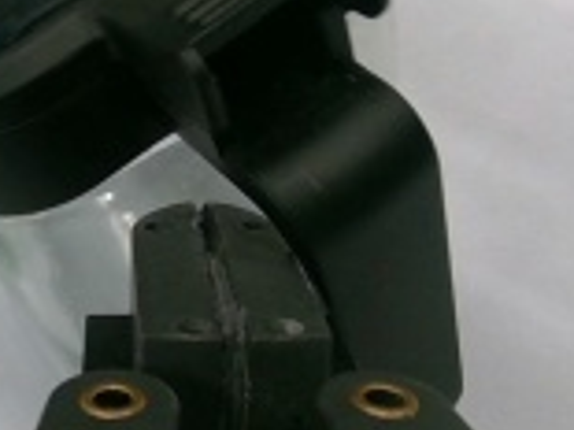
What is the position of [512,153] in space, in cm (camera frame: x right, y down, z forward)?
(4.4, -1.2, 17.5)

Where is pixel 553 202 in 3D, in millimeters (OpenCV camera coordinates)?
(50, -2, 167)

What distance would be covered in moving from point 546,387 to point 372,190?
3.04 inches

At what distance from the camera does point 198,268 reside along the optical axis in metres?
0.087

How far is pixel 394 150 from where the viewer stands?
0.084 meters

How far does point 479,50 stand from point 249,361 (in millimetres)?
136

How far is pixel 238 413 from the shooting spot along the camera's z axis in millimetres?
76

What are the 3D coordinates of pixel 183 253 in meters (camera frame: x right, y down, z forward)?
(-0.012, 0.004, 0.091)

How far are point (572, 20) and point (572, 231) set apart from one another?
5.8 cm

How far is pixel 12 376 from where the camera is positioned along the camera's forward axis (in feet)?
0.518

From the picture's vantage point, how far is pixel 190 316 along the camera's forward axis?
7.8 cm

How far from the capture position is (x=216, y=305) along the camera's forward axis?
0.081 m

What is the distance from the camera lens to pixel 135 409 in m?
0.067

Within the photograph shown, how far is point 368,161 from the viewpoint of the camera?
8.3cm

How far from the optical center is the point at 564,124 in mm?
178

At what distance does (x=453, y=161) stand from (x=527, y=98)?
0.022 metres
